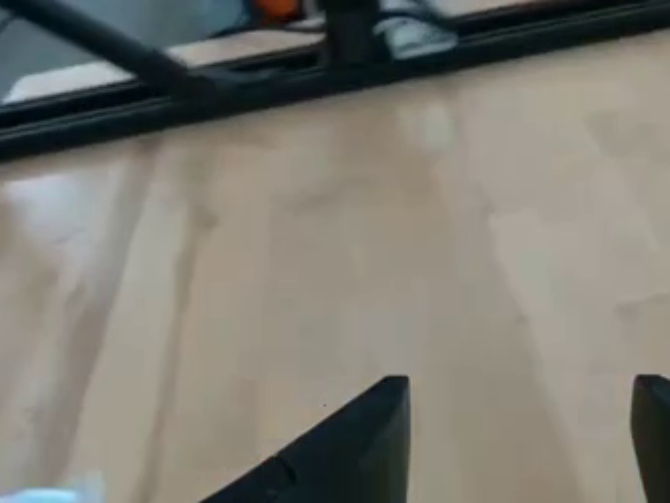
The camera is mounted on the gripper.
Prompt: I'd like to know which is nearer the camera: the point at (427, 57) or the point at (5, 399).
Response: the point at (5, 399)

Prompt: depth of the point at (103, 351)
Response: 39.1 centimetres

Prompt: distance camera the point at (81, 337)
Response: 40.5 centimetres

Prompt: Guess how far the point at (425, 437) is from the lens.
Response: 28.9 centimetres

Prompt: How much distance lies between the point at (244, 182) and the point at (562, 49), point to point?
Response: 29.5 centimetres

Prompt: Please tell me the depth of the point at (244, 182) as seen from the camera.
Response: 49.7 centimetres

